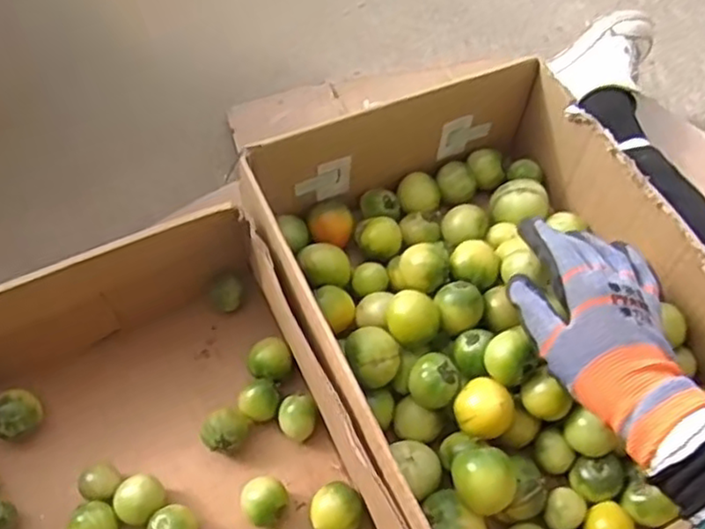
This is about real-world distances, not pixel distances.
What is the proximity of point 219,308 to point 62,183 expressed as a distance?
33.1 cm

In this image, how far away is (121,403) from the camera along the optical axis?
0.543 metres

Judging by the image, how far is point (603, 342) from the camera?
41.1 centimetres

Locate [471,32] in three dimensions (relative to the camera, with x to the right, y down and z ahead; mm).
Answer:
(156, -306, 935)

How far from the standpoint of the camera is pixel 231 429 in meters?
0.499

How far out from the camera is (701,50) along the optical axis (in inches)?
35.49

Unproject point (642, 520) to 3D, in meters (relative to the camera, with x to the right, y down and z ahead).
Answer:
(0.193, 0.170, 0.468)

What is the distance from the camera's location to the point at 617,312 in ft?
1.383

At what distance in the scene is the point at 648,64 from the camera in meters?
0.891

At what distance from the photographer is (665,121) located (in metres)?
0.724

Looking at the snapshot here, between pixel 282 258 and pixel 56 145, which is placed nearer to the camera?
pixel 282 258

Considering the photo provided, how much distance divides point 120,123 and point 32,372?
374 mm

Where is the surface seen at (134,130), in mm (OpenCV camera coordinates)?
(-253, -155, 824)

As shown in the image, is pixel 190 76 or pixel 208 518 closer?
pixel 208 518

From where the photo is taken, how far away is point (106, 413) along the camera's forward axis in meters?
0.539

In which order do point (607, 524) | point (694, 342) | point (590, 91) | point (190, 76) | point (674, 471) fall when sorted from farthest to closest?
point (190, 76) > point (590, 91) > point (694, 342) > point (607, 524) > point (674, 471)

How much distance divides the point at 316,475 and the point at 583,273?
0.768 ft

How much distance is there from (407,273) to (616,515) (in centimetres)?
21.6

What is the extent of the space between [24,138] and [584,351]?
25.16 inches

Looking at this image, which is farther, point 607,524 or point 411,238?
point 411,238

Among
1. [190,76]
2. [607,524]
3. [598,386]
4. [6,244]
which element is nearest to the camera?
[598,386]

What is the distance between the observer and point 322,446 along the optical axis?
0.519m

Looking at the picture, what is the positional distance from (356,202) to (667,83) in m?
0.499
